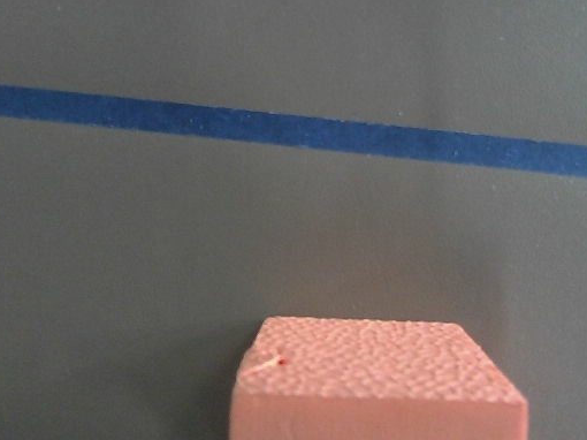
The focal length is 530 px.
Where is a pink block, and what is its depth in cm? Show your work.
Pixel: (317, 379)
Opposite edges: (237, 378), (505, 378)
Span in pixels = 505 - 237 = 268 px
Real span: about 5.8 cm
Depth = focal length * real span / span in pixels = 530 * 5.8 / 268 = 11.5 cm
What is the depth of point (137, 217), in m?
0.163
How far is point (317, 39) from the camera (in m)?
0.166
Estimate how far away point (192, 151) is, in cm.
16.4
